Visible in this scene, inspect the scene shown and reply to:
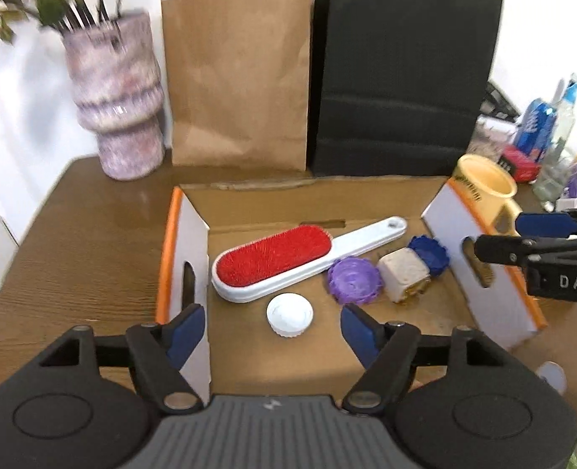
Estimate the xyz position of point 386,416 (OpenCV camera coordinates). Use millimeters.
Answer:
(22, 40, 58)

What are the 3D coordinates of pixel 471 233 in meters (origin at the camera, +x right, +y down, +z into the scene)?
(0.213, 0.000, 0.320)

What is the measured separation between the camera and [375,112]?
393mm

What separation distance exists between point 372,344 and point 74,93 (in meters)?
0.448

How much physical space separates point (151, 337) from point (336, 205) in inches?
11.78

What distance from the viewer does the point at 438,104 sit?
0.384m

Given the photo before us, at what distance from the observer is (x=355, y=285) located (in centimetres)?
30.0

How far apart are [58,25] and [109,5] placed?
4.49 inches

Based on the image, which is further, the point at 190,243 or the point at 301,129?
the point at 301,129

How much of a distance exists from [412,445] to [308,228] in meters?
0.297

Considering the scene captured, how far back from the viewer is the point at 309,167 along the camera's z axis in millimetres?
469

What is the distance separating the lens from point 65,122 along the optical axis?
0.449 metres

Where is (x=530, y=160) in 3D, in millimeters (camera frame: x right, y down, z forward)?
(520, -155, 511)

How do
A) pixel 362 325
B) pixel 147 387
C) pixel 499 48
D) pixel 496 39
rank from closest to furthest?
pixel 147 387 → pixel 362 325 → pixel 496 39 → pixel 499 48

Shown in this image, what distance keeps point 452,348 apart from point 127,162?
1.520ft

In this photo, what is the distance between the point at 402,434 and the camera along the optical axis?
0.157ft

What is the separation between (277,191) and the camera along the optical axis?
0.338 meters

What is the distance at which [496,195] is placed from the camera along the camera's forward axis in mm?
343

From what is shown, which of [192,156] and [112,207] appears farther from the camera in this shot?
[192,156]

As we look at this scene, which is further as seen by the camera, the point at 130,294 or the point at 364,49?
the point at 364,49

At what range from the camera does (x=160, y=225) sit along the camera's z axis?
37.2 centimetres

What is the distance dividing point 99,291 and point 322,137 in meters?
0.343

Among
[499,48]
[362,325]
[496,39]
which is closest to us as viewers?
[362,325]
